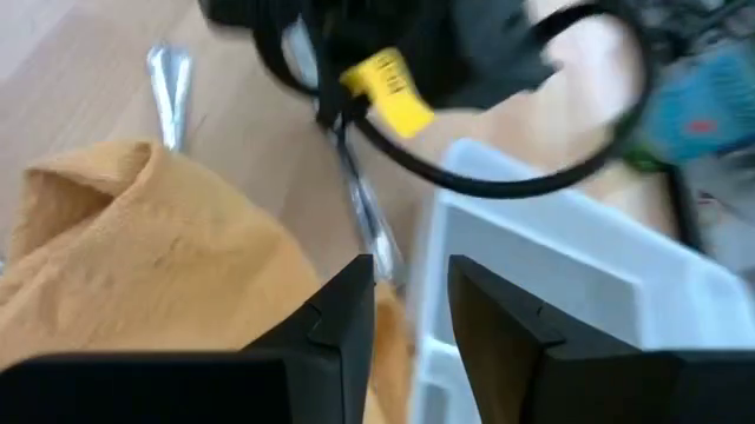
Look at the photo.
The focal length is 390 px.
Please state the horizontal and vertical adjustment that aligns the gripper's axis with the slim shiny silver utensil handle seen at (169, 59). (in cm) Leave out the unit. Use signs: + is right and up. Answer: [-13.0, 6.0]
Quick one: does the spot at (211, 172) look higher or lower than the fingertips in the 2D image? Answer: higher
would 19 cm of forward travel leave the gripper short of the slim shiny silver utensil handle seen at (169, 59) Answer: nope
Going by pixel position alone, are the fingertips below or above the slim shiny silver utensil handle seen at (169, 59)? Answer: below
